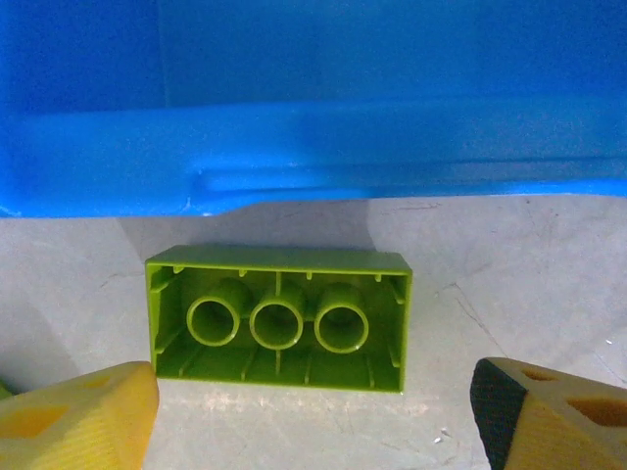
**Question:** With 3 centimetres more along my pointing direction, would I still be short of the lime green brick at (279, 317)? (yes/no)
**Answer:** no

